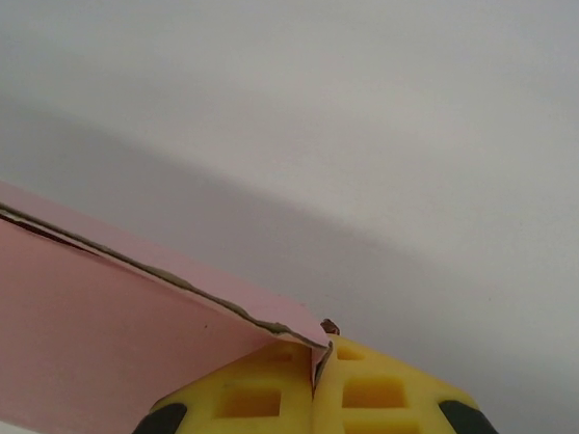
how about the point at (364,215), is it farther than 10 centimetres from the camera yes
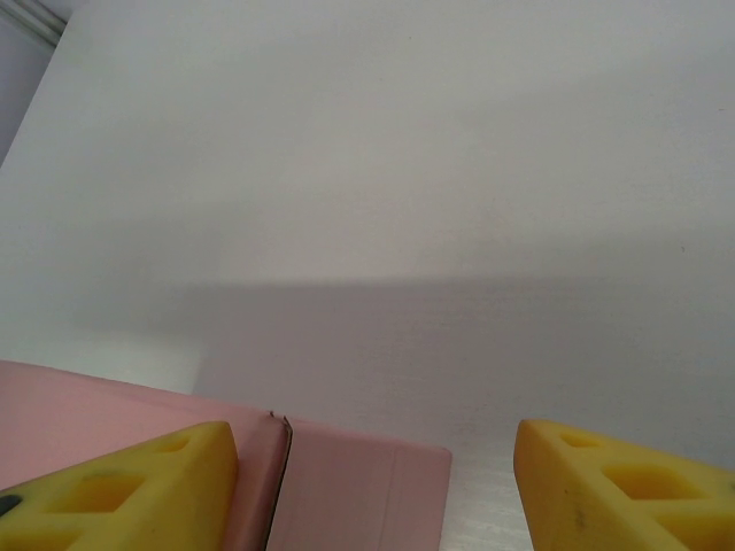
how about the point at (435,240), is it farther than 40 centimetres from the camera no
